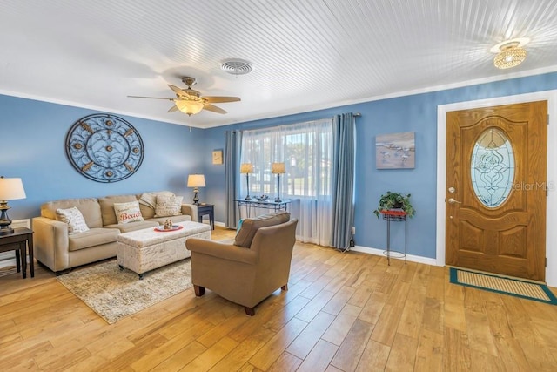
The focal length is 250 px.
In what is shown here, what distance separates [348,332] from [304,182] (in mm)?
2918

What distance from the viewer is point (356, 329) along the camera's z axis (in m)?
2.11

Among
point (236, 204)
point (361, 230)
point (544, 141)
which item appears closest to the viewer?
point (544, 141)

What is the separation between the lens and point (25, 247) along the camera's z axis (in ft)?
10.4

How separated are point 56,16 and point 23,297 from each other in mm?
2763

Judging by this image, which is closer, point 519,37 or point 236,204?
point 519,37

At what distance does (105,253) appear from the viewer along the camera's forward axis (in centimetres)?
363

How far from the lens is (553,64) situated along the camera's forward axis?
2.78m

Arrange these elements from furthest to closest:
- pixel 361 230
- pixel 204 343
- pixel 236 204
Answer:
pixel 236 204 > pixel 361 230 > pixel 204 343

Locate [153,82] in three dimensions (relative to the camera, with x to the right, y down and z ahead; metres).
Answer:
(-1.61, -1.33, 3.23)

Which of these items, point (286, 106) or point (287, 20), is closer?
point (287, 20)

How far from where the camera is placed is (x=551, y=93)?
9.38 ft

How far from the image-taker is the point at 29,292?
2777mm

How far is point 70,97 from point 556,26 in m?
5.81

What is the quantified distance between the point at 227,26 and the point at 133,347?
261 cm

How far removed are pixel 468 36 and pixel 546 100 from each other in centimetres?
157

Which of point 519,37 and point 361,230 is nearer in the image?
point 519,37

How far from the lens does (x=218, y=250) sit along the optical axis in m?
2.40

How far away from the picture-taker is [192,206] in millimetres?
5164

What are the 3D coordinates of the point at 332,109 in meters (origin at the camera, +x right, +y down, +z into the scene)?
(0.95, -1.34, 4.39)

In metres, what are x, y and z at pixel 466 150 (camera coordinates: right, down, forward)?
(2.48, -0.47, 3.31)

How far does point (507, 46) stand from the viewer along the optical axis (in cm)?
236

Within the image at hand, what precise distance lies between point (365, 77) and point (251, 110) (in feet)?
7.40
